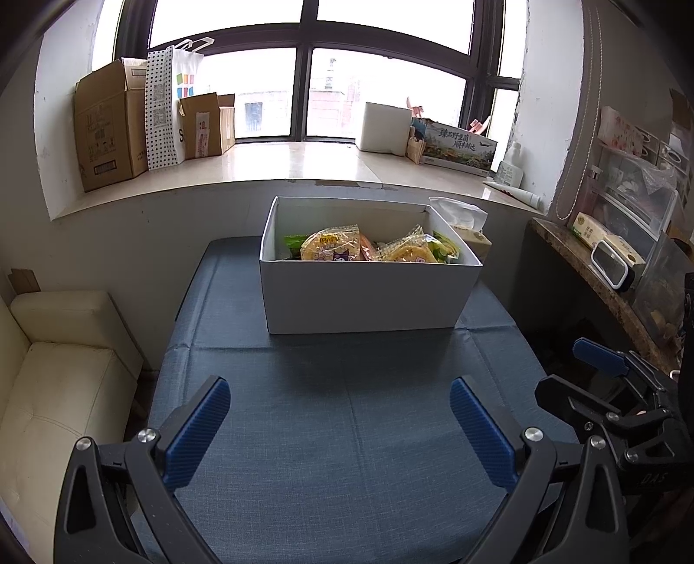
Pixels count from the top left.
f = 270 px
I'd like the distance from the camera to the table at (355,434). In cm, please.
I'd say 26.6 cm.
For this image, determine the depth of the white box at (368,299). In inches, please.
The camera is 13.2 in from the white box at (368,299).
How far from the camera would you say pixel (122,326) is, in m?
I'd estimate 0.634 m.
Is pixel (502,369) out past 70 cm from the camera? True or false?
False
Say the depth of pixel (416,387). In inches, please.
I'd estimate 12.5 in.
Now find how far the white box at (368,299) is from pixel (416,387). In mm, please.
Straight line: 128 mm.
